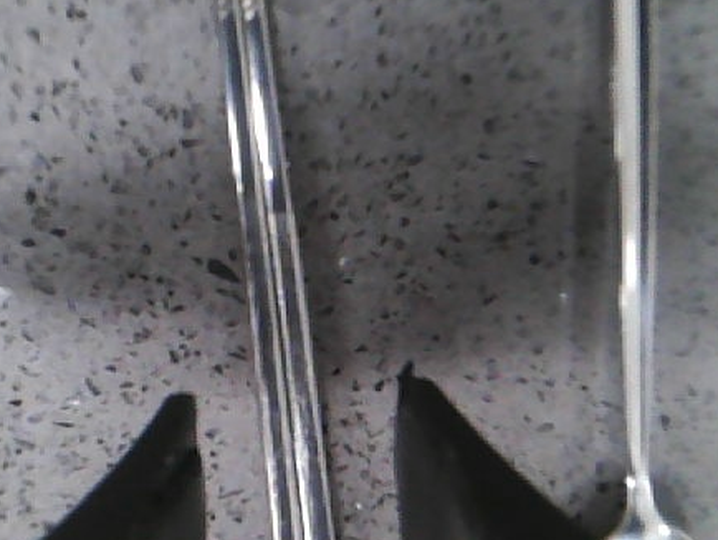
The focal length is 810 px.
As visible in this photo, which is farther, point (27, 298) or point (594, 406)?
point (594, 406)

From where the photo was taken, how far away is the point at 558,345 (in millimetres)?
172

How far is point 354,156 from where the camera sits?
0.496 ft

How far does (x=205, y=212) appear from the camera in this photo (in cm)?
14.8

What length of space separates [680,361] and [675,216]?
0.032 metres

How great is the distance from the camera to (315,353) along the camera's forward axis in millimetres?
161

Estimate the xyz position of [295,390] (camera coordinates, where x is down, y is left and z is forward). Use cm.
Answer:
(2.4, 1.3, 16.2)

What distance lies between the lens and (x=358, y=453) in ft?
0.555

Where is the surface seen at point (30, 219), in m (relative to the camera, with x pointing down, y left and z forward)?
(-0.009, 0.059, 0.141)

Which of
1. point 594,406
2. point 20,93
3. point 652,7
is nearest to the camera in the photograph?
point 20,93

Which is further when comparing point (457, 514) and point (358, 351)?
point (358, 351)

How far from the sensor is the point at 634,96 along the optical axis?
160 millimetres

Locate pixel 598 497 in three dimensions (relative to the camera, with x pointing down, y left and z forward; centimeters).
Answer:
(4.9, -5.1, 18.5)

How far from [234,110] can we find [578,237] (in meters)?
0.073

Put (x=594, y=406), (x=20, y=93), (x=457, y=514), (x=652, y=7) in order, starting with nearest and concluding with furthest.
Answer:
1. (x=457, y=514)
2. (x=20, y=93)
3. (x=652, y=7)
4. (x=594, y=406)

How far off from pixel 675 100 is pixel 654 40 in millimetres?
13

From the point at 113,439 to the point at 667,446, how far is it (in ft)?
0.383

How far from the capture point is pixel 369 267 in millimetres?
158

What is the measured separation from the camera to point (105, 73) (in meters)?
0.137

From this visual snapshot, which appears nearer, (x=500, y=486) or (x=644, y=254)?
(x=500, y=486)

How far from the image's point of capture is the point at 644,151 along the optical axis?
0.164 meters

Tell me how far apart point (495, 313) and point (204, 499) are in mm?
82

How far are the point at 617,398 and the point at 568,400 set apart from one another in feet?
0.036
